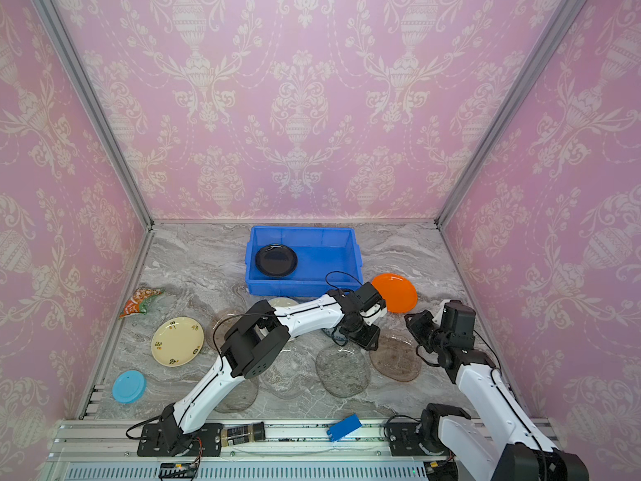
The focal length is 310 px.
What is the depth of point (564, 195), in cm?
74.5
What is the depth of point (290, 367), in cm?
87.3
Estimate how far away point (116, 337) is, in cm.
95.1
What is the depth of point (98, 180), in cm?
95.2
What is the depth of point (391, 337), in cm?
92.4
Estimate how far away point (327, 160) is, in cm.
105.4
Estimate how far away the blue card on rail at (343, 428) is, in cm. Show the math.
Endpoints: (327, 436), (359, 420)
Physical size: about 8.9 cm
Size in pixels = sqrt((359 - 327)^2 + (436 - 420)^2) = 36 px
Depth = focal length * physical size / size in pixels = 310 * 8.9 / 36 = 76.6 cm
